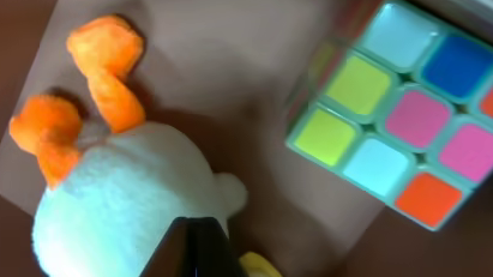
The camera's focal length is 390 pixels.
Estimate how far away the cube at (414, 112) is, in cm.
11.7
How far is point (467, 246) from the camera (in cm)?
12.5
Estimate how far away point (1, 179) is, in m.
0.224
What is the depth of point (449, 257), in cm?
13.0
